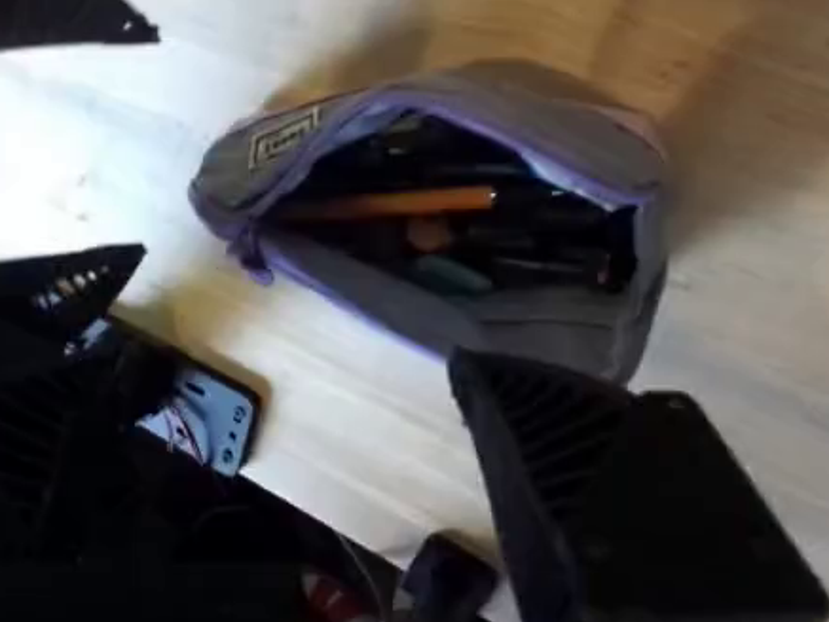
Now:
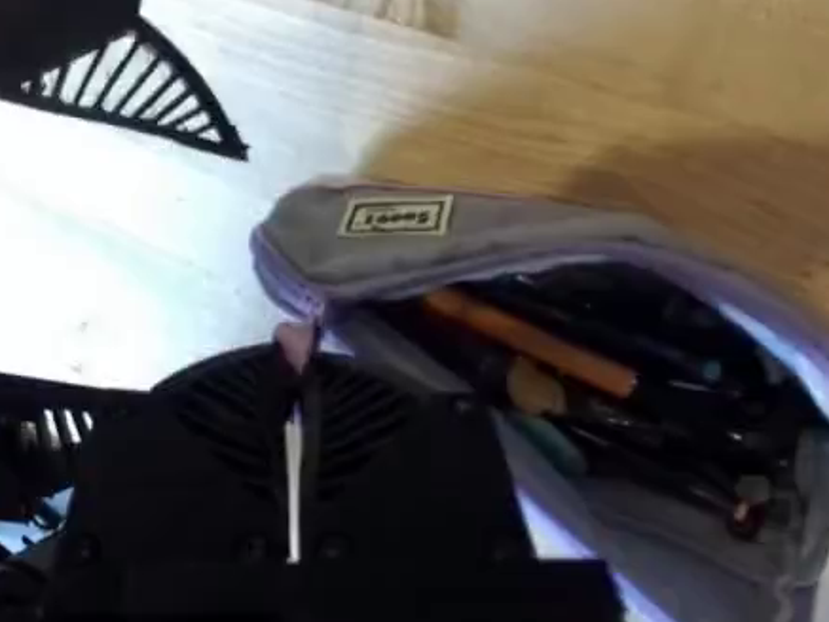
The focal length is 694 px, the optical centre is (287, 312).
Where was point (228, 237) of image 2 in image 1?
[190, 88]
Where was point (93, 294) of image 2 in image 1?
[85, 151]
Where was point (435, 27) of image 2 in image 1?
out of view
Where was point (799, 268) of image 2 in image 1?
[656, 69]
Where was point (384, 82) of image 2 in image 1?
out of view
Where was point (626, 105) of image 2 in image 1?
out of view
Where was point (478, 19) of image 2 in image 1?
out of view
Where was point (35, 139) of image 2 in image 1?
hidden
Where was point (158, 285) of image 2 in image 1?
[137, 137]
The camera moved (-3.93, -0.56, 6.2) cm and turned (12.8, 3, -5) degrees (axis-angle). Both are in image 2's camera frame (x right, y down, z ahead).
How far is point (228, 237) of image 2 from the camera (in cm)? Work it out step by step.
Match in image 1: (190, 88)
Lens distortion: small
Corrected for the turn = (190, 88) rotated by (-12.8, -3, 5) degrees = (171, 240)
Parallax in x = 171 - 228 = -57 px
Pixels from centre = 171 - 287 = -116 px
Depth = (focal length * move right - pixels from centre * move ahead) / parallax = (694 * (-3.93) - (-116) * 6.2) / (-57) = (-2727.42 - (-719.2)) / (-57) = -2008.22 / (-57) = 35.2 cm
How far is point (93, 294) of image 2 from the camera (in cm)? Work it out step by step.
Match in image 1: (85, 151)
Lens distortion: small
Corrected for the turn = (85, 151) rotated by (-12.8, -3, 5) degrees = (59, 289)
Parallax in x = 59 - 93 = -34 px
Pixels from centre = 59 - 287 = -228 px
Depth = (focal length * move right - pixels from centre * move ahead) / parallax = (694 * (-3.93) - (-228) * 6.2) / (-34) = (-2727.42 - (-1413.6)) / (-34) = -1313.82 / (-34) = 38.6 cm
